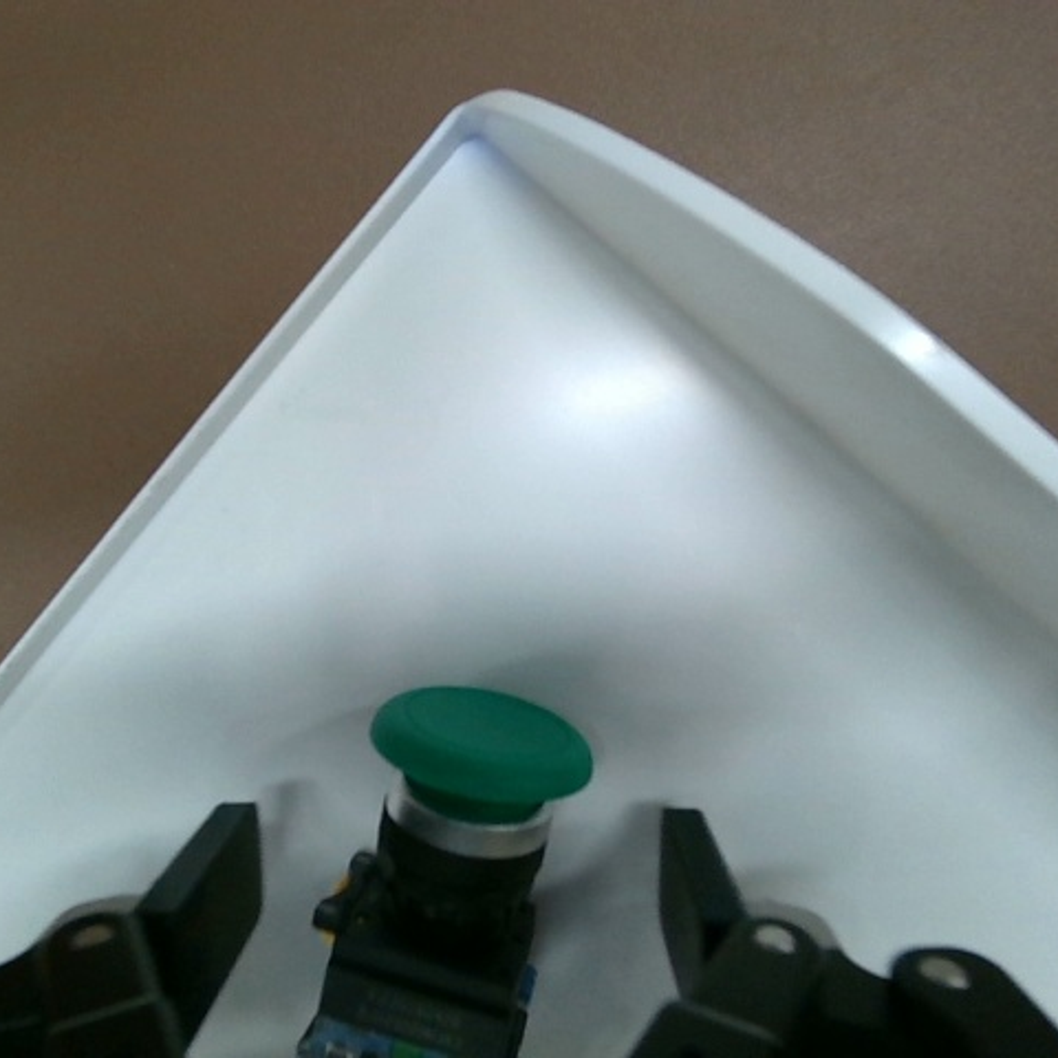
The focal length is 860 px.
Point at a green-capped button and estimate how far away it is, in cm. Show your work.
Location: (481, 754)
Endpoints: (382, 754), (589, 754)
Size in pixels = 589 − 382 = 207 px
True size ≈ 3.6 cm
Depth = focal length × true size / size in pixels = 860 × 3.6 / 207 = 15.0 cm
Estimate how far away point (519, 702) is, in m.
0.166
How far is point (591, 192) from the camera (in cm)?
13.8
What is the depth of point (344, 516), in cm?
17.0
